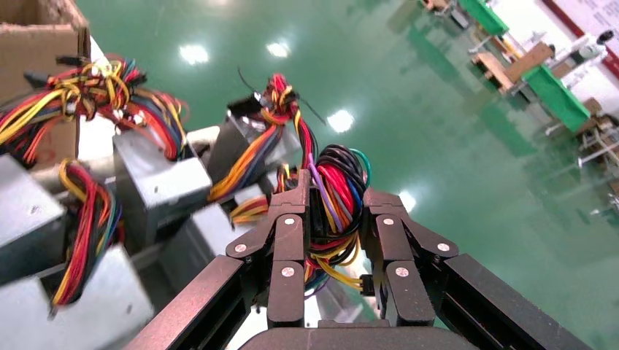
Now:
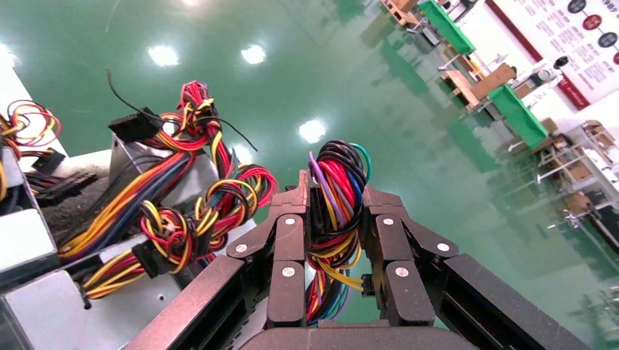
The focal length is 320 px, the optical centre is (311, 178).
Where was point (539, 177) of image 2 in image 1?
[580, 161]
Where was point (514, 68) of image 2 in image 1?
[552, 47]
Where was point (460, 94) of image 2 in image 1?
[492, 77]
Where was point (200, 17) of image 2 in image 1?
[234, 15]
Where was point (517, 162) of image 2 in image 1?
[555, 145]
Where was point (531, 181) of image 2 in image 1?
[572, 166]
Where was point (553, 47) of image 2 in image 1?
[597, 21]
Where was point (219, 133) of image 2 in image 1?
[298, 112]
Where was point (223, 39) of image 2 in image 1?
[256, 35]
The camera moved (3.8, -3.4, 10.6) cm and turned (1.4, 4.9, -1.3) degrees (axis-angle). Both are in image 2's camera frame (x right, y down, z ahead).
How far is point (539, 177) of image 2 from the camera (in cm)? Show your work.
Same point in image 1: (580, 161)
Lens distortion: small
Corrected for the turn = (580, 161) rotated by (-1.4, -4.9, 1.3) degrees = (536, 175)
Shift in x = 536 - 539 = -3 px, too small to triangulate
Estimated depth ≈ 598.2 cm
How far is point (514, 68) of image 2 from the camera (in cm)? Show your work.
Same point in image 1: (552, 47)
Lens distortion: small
Corrected for the turn = (552, 47) rotated by (-1.4, -4.9, 1.3) degrees = (512, 68)
Shift in x = 512 - 514 = -2 px, too small to triangulate
Estimated depth ≈ 477.7 cm
